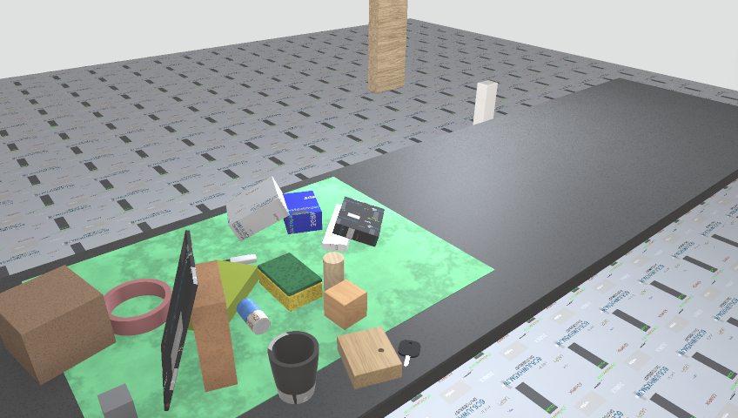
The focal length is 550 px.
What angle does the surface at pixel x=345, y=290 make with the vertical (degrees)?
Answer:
90 degrees
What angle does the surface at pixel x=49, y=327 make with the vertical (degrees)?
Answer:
0 degrees
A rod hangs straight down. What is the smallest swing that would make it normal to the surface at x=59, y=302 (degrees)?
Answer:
0 degrees
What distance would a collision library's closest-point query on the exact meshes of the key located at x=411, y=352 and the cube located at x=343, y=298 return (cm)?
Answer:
6.7cm
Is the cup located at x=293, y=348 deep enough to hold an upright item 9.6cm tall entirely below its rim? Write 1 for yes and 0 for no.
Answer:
0
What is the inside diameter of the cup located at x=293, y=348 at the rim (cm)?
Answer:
4.7cm
